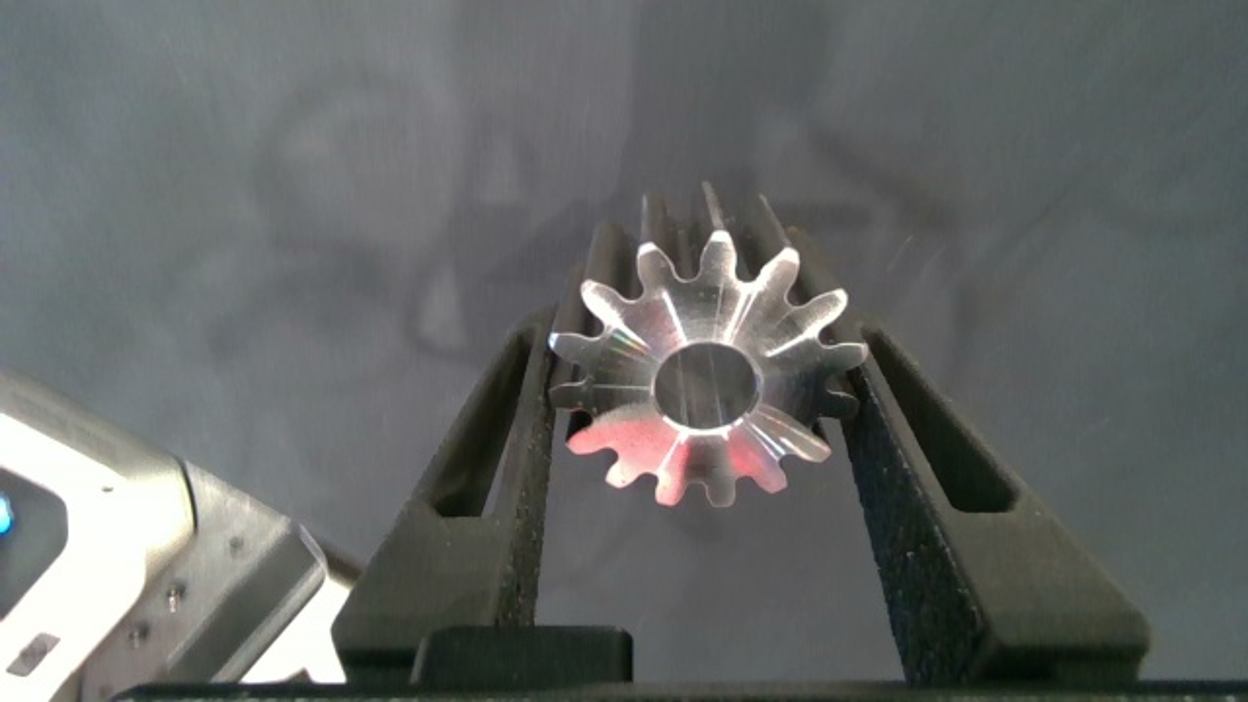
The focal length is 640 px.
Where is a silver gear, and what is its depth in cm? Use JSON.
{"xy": [656, 390], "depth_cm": 10.2}
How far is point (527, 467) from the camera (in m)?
0.08
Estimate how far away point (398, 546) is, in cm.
7.1
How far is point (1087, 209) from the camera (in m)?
0.16
